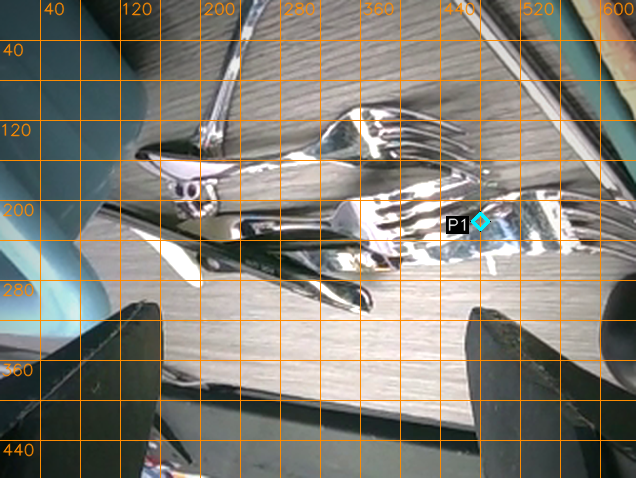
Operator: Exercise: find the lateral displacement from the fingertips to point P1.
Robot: 1.9in right
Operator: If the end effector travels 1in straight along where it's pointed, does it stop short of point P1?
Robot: Yes
